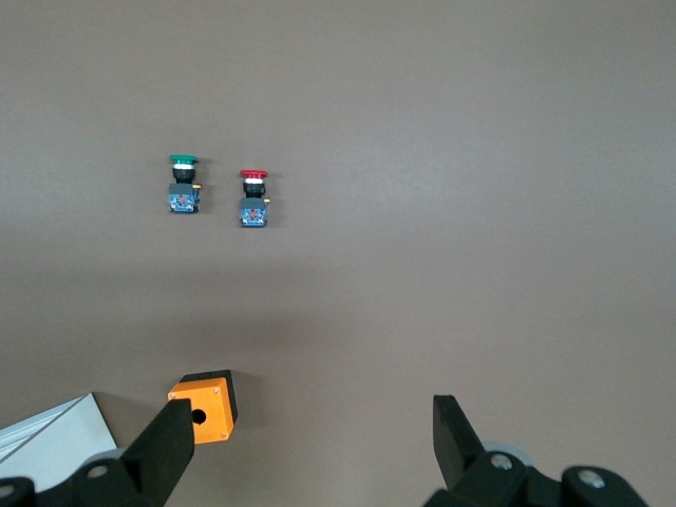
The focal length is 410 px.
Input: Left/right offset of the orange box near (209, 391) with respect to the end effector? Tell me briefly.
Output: 6.5 inches to the left, roughly.
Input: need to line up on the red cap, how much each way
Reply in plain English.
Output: 4.3 inches to the left and 4.9 inches up in the gripper's own frame.
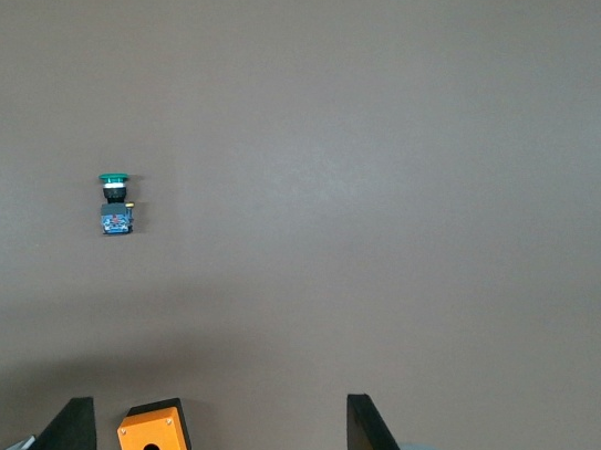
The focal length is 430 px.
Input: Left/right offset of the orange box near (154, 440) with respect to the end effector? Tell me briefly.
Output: 4.2 inches to the left, roughly.
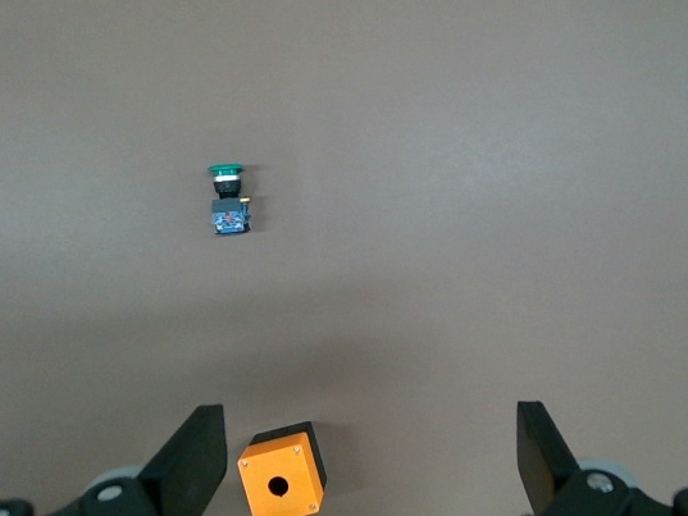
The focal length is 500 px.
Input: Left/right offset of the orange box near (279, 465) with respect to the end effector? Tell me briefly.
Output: 4.8 inches to the left, roughly.
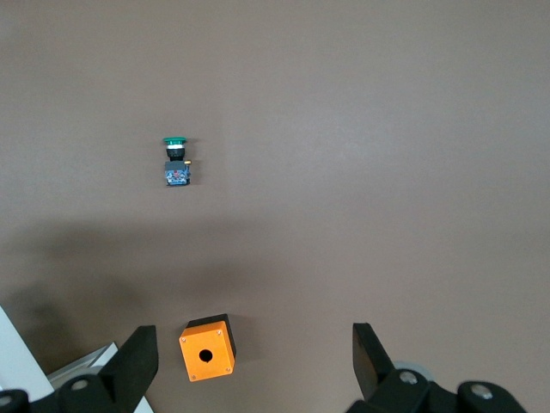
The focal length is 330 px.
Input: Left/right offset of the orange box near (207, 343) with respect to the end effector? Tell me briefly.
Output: 3.9 inches to the left, roughly.
